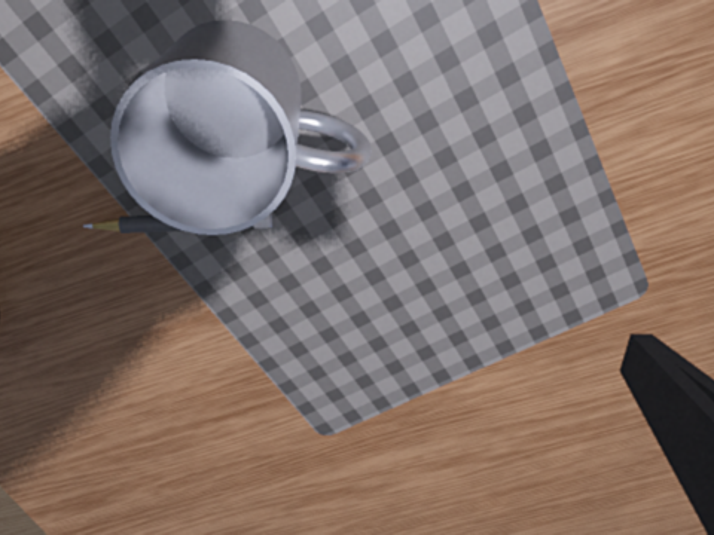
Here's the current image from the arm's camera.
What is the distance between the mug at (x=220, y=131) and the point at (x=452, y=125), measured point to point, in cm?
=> roughly 13.1 centimeters
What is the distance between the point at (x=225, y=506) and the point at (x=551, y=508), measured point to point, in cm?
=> roughly 27.8 centimeters
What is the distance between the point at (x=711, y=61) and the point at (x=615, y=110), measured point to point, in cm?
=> roughly 5.4 centimeters
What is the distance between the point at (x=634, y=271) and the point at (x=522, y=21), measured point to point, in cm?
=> roughly 18.3 centimeters
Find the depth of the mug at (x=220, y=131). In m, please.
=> Around 0.343 meters.
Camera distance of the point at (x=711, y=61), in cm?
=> I'd say 34.3 centimeters.
